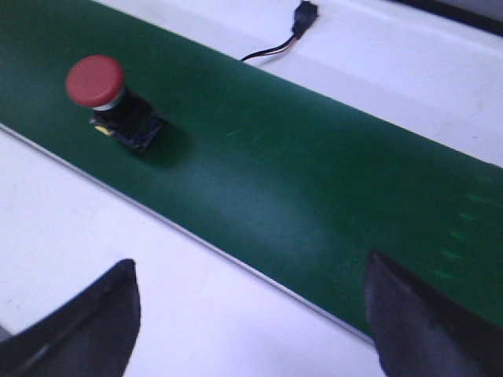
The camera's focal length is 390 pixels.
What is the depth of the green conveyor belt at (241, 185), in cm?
31.2
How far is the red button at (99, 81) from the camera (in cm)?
25.3
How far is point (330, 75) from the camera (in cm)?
39.2
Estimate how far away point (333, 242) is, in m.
0.269
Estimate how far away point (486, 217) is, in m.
0.263
